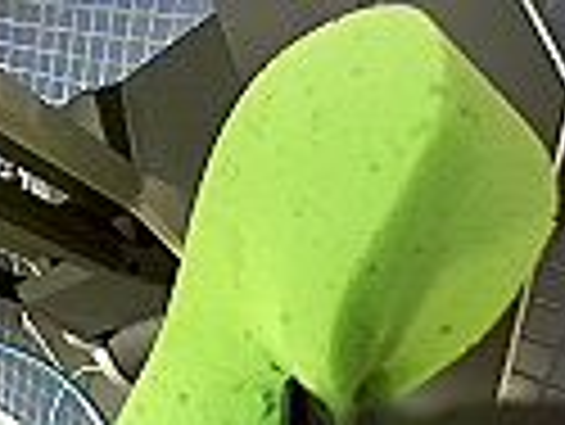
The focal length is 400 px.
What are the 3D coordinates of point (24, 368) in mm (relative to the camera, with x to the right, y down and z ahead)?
(-661, 401, 952)

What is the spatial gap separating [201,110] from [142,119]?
97 mm

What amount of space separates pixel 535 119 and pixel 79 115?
48.3 centimetres

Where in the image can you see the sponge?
(363, 228)

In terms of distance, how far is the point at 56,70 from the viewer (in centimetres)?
85.9

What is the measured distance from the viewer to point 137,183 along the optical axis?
0.872 ft

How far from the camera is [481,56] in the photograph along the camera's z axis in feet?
0.988

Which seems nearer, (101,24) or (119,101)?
(119,101)

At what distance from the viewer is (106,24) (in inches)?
31.33

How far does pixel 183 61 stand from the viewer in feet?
1.563

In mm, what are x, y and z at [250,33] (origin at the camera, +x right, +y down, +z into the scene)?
(-34, -188, 415)

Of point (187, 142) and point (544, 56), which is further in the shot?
point (187, 142)

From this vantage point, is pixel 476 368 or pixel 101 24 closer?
pixel 476 368

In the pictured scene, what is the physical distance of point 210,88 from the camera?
43.9 centimetres

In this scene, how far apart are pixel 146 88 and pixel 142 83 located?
0.044 ft

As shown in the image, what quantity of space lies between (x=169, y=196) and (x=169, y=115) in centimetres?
22.2

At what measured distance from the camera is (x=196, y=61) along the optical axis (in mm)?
462

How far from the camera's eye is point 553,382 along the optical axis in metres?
0.562
